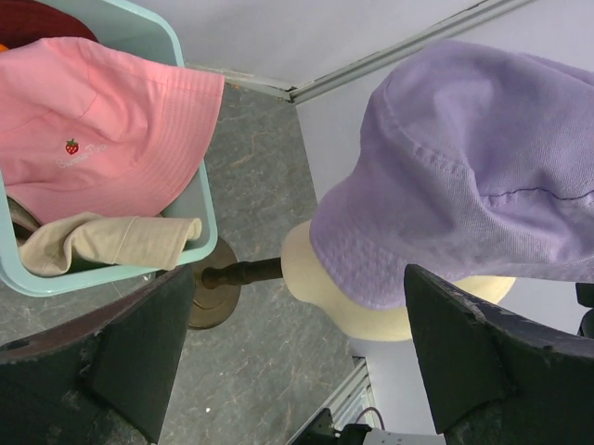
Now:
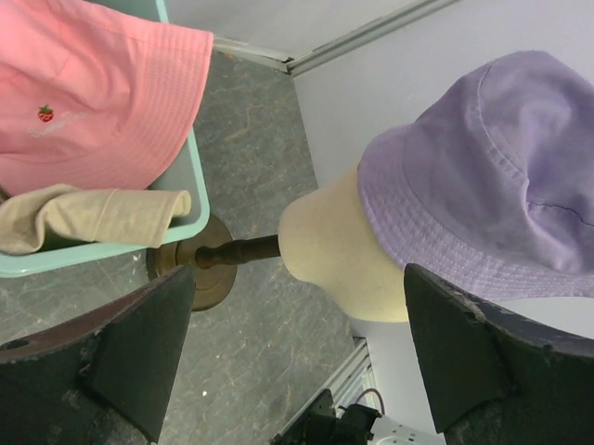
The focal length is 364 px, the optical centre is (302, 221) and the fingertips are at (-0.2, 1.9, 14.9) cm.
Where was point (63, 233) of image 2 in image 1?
[88, 256]
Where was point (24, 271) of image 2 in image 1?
[50, 291]
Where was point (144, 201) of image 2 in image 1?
[161, 228]
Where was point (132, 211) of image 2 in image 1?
[150, 237]
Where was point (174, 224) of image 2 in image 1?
[186, 248]
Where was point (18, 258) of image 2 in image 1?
[46, 279]
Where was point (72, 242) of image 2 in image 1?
[96, 265]
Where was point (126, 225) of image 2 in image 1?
[144, 250]
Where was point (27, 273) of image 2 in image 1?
[52, 293]
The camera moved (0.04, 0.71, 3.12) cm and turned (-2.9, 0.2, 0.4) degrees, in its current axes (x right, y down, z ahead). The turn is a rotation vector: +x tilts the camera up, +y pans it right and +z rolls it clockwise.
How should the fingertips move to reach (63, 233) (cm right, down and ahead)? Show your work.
In image 1: (88, 256)
Lens distortion: small
Corrected for the turn = (88, 256) rotated by (2.9, -0.2, -0.4) degrees = (87, 239)
Shift in x = 87 - 63 = 24 px
Pixels from centre = 87 - 302 = -215 px
Depth = (focal length × move right - pixels from centre × move ahead) / shift = (364 × 0.04 - (-215) × 3.12) / 24 = (14.56 - (-670.8)) / 24 = 685.36 / 24 = 28.6 cm
Right of the camera ≈ -19.1 cm
Down from the camera ≈ 0.9 cm
From the fingertips = (right, down, depth) - fingertips = (-19.1, 0.9, 28.6) - (-0.2, 1.9, 14.9) = (-18.9, -1.0, 13.7) cm
Between the fingers? no
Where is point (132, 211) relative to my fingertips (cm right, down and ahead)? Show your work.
In image 1: (150, 237)
Lens distortion: small
Corrected for the turn = (150, 237) rotated by (2.9, -0.2, -0.4) degrees = (149, 220)
Shift in x = 149 - 132 = 17 px
Pixels from centre = 149 - 302 = -153 px
Depth = (focal length × move right - pixels from centre × move ahead) / shift = (364 × 0.04 - (-153) × 3.12) / 17 = (14.56 - (-477.36)) / 17 = 491.92 / 17 = 28.9 cm
Right of the camera ≈ -13.7 cm
Down from the camera ≈ -0.8 cm
From the fingertips = (right, down, depth) - fingertips = (-13.7, -0.8, 28.9) - (-0.2, 1.9, 14.9) = (-13.5, -2.7, 14.0) cm
Between the fingers? no
